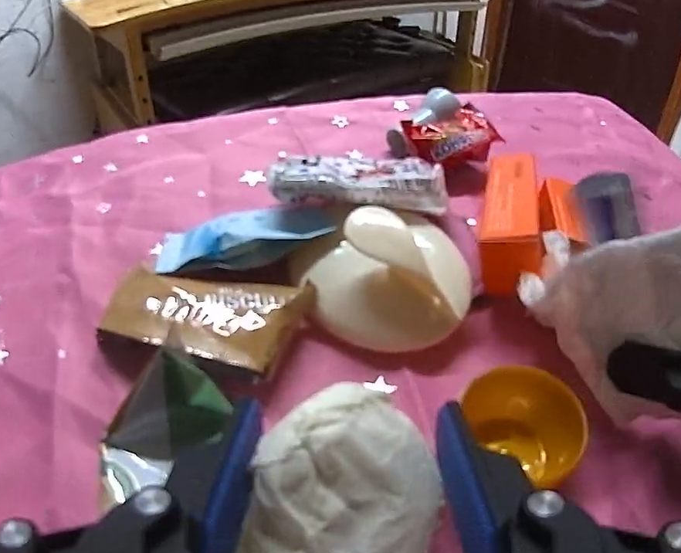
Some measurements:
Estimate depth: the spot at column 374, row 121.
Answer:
312 mm
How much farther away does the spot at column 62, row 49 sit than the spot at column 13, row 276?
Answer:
917 mm
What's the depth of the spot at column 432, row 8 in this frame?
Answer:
1082 mm
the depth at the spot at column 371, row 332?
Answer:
169 mm
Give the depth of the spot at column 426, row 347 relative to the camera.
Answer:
176 mm
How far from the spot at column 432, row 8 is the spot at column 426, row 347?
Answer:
1176 mm
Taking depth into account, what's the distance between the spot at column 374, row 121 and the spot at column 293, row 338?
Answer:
190 mm
